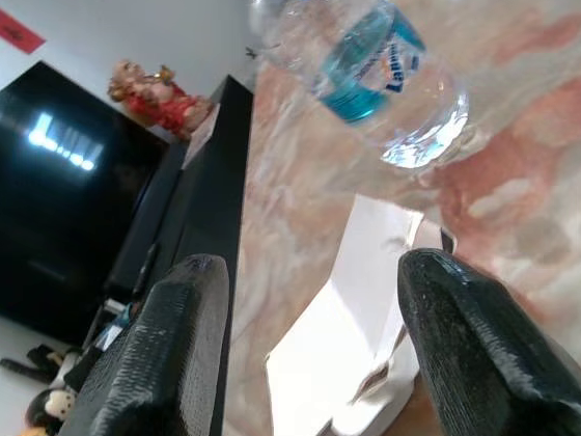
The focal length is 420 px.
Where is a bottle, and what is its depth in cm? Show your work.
Location: (346, 41)
Opposite edges: (321, 101), (400, 12)
Span in the image = √((400 − 321)² + (101 − 12)²) = 119 px
True span ≈ 5.1 cm
Distance from the camera = focal length × true span ÷ span in the image = 420 × 5.1 ÷ 119 = 18.0 cm
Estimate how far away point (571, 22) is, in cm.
18.9
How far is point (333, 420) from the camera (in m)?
0.147
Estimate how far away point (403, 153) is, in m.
0.212
